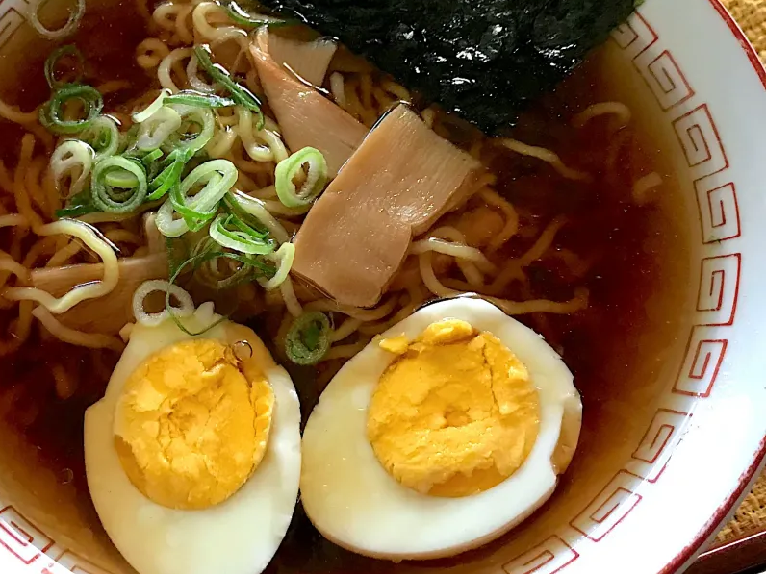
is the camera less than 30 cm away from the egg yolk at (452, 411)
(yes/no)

Yes.

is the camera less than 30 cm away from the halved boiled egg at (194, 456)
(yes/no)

Yes.

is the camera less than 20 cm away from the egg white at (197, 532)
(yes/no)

No.

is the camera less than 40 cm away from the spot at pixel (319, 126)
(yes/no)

Yes.

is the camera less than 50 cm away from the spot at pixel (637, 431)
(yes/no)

Yes.

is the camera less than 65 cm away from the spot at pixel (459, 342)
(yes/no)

Yes.

